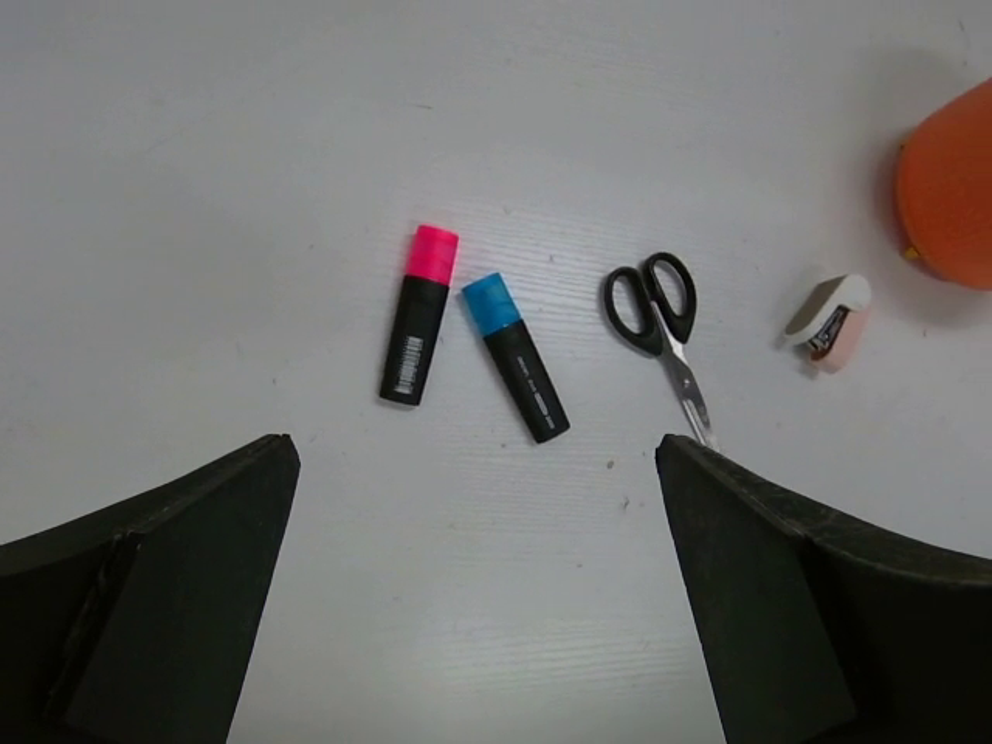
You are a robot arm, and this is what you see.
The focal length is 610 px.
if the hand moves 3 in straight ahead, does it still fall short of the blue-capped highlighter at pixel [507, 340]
Yes.

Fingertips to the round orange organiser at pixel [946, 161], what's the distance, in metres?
The fingertips are 0.439 m from the round orange organiser at pixel [946, 161].

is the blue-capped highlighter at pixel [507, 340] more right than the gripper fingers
Yes.

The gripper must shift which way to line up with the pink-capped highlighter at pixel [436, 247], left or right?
The pink-capped highlighter at pixel [436, 247]? left.

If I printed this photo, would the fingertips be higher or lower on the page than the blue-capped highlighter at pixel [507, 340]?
In the photo, the fingertips appear lower than the blue-capped highlighter at pixel [507, 340].

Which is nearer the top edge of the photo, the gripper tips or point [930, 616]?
The gripper tips are closer to the top edge than point [930, 616].

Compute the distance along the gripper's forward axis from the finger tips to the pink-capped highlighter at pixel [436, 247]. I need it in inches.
I'd say 7.9 in.

